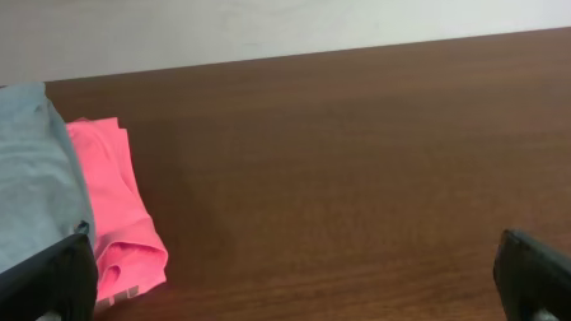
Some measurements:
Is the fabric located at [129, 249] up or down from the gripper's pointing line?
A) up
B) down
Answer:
B) down
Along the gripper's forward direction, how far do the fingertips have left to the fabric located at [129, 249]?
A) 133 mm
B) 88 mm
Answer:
A) 133 mm
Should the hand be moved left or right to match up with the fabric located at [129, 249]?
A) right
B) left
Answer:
B) left
